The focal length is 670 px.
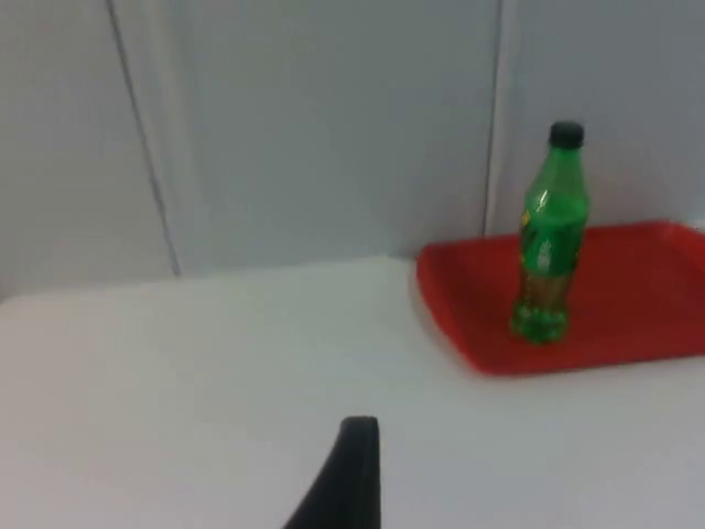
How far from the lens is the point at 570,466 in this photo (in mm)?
585

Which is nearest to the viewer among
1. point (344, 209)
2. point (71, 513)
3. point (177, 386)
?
point (71, 513)

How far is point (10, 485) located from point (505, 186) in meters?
0.627

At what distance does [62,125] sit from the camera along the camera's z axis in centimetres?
70.5

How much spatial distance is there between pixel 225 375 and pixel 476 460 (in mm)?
266

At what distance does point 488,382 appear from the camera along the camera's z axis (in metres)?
0.675

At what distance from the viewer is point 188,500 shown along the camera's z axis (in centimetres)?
56.3

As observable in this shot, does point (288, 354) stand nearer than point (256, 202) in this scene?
Yes

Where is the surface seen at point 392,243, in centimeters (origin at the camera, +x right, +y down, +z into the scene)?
(4.7, -4.4, 87.6)

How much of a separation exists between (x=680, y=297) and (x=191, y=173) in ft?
1.902

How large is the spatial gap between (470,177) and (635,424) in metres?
0.353

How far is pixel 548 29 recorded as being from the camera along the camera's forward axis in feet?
2.440

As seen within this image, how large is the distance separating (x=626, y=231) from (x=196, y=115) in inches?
22.47

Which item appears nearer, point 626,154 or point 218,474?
point 218,474

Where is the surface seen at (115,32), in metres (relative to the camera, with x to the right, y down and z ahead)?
(-0.235, -0.237, 0.662)

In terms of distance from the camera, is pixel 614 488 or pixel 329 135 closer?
pixel 614 488

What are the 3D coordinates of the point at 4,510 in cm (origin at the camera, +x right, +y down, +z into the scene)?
(-28.8, 19.2, 55.8)

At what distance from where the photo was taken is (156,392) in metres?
0.675

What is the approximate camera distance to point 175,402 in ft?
2.171

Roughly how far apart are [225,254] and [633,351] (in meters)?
0.481

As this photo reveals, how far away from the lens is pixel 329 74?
2.380 feet

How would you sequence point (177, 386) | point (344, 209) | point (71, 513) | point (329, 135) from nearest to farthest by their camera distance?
point (71, 513) < point (177, 386) < point (329, 135) < point (344, 209)

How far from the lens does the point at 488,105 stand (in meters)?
0.783
